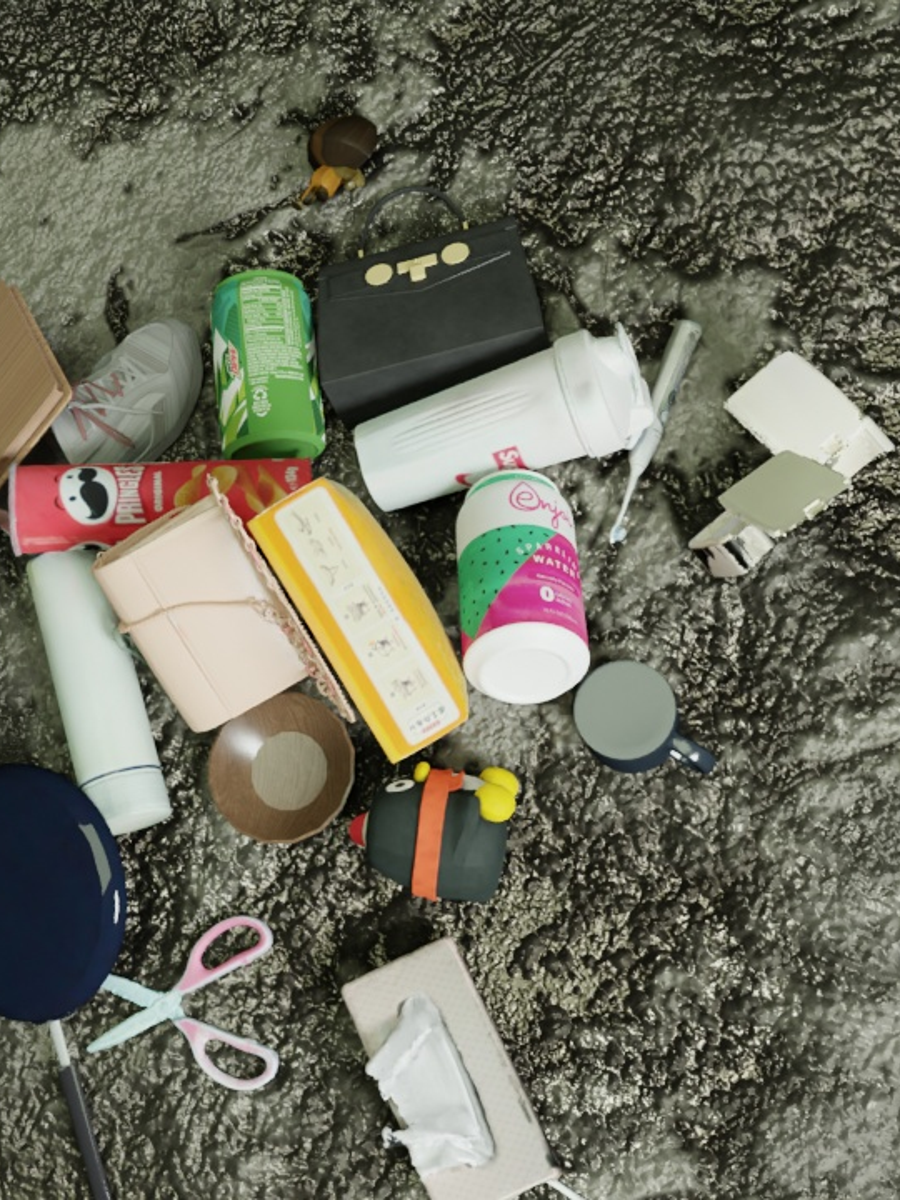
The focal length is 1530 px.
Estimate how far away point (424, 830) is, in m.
1.060
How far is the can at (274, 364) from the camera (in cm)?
122.9
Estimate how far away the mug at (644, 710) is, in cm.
109.7
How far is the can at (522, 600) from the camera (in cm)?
111.3
